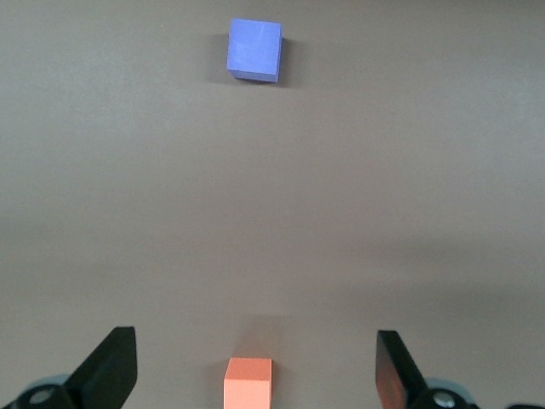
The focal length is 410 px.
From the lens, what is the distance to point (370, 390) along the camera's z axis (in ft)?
1.945

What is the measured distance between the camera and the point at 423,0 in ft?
1.687

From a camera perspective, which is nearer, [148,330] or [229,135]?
[229,135]

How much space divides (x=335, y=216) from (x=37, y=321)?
44.8 centimetres

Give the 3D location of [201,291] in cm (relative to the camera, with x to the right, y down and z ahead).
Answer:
(-9.9, 12.1, 58.0)

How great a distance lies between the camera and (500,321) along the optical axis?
1.874 ft

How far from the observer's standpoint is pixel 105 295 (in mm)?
586

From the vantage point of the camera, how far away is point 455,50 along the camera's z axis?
521mm

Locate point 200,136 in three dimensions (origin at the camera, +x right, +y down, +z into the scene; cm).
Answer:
(-9.7, -9.1, 54.9)

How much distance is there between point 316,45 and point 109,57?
0.274 m

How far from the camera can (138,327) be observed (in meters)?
0.591

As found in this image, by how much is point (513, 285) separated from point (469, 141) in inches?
8.44

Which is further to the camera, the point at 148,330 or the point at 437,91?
the point at 148,330

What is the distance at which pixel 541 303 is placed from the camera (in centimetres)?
56.5

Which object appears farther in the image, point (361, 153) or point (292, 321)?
point (292, 321)

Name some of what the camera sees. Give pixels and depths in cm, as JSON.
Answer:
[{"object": "purple block", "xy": [254, 50], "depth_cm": 47.6}, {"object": "orange block", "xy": [247, 392], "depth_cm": 54.3}]

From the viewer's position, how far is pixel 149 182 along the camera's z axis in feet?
1.838

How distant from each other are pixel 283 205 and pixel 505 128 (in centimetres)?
31.7
